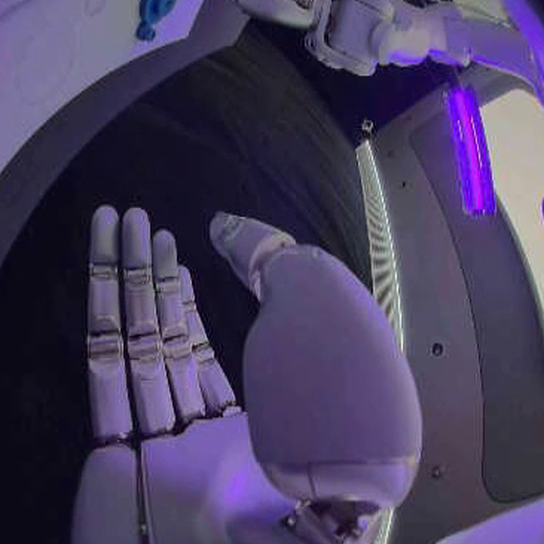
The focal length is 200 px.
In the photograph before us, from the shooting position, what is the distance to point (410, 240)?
4.751ft

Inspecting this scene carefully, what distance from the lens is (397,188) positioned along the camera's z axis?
1757mm

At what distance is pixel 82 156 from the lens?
0.641 feet

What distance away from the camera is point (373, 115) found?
86.53 inches

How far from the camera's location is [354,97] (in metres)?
2.093

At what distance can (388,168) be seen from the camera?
1946 mm
